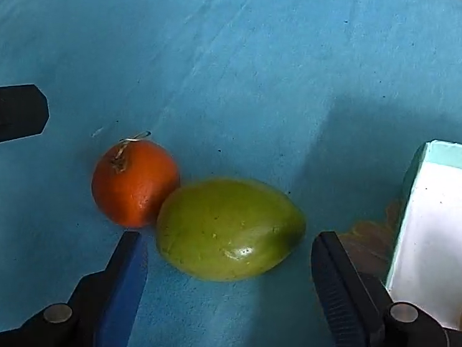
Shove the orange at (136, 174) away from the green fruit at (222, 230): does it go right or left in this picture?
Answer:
left
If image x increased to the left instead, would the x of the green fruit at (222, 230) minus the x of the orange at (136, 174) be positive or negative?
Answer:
negative
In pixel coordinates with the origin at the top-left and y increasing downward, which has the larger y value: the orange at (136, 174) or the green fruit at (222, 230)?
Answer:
the green fruit
